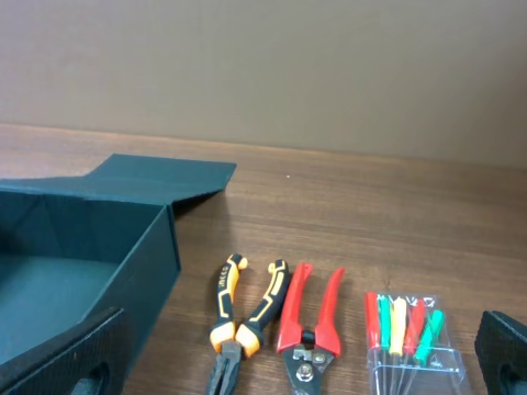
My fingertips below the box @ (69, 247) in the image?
Yes.
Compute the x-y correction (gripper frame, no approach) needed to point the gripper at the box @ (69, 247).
Left 9.3 inches and down 4.7 inches.
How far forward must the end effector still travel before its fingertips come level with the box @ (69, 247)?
8.8 inches.
